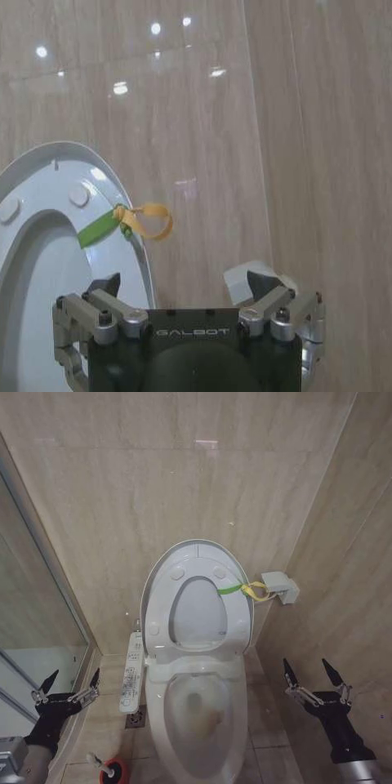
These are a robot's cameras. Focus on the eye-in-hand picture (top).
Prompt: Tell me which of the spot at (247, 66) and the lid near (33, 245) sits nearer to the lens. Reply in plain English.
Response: Of the two, the spot at (247, 66) and the lid near (33, 245), the one nearest the camera is the lid near (33, 245).

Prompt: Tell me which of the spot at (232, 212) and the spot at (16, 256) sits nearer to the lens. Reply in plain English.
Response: Of the two, the spot at (232, 212) and the spot at (16, 256), the one nearest the camera is the spot at (16, 256).

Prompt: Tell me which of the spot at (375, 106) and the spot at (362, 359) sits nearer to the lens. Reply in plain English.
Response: Of the two, the spot at (375, 106) and the spot at (362, 359), the one nearest the camera is the spot at (375, 106).

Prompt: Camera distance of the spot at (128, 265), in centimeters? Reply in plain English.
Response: Along the camera's viewing axis, the spot at (128, 265) is 39.8 cm out.

